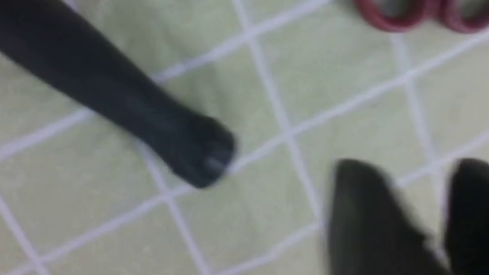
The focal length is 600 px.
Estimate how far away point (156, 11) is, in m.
0.184
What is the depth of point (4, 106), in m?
0.180
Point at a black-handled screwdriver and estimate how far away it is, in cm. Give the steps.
Location: (12, 11)
Endpoints: (25, 67), (67, 6)
Apparent size = √((67 - 25)² + (67 - 6)²) = 74 px
Actual size ≈ 2.0 cm
Distance = focal length × actual size / apparent size = 600 × 2.0 / 74 = 16.2 cm
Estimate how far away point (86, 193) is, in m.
0.195
